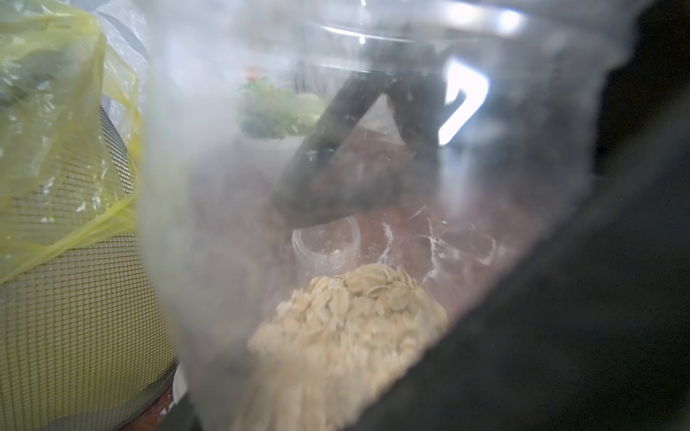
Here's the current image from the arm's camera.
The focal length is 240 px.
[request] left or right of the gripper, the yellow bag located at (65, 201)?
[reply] left
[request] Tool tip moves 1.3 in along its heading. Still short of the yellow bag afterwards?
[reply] yep
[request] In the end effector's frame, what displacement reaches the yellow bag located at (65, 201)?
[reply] 5.6 in left / 1.5 in up / 2.0 in forward
